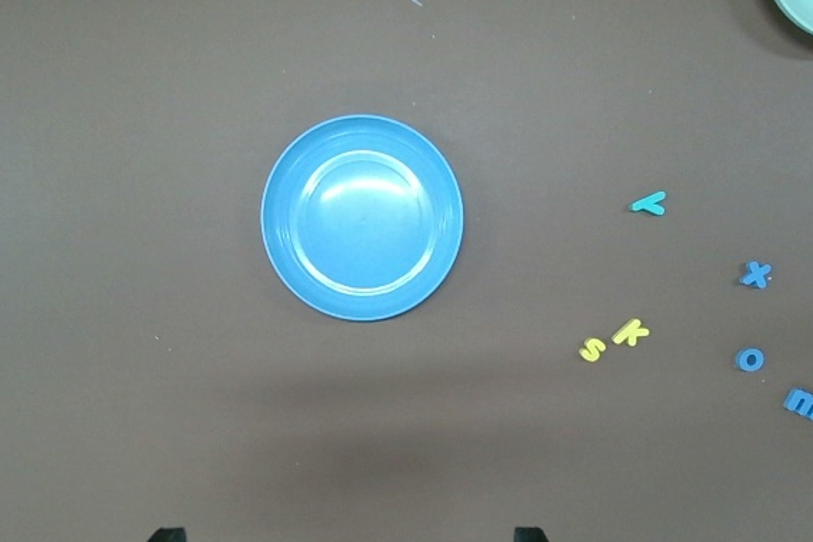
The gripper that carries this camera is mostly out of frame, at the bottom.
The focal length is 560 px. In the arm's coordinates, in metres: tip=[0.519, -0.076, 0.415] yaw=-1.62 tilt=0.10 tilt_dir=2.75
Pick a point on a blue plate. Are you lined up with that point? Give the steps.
Blue plate: at (362, 202)
Spot straight below the gripper: (391, 316)
Error right in the image ≈ -0.028 m
Error up in the image ≈ 0.116 m
Image right, in the arm's axes = (cos(yaw), sin(yaw)) = (cos(-1.62), sin(-1.62)) = (-0.049, -0.999)
Image up, in the arm's axes = (-sin(yaw), cos(yaw)) = (0.999, -0.049)
Move = error right × image right + error up × image up = -0.028 × (-0.049, -0.999) + 0.116 × (0.999, -0.049) = (0.117, 0.022) m
New position = tip + move = (0.519, -0.076) + (0.117, 0.022) = (0.636, -0.054) m
Length of the move = √(0.117² + 0.022²) = 0.119 m
Lined up (within 0.02 m)? 0.119 ≥ 0.02, so no
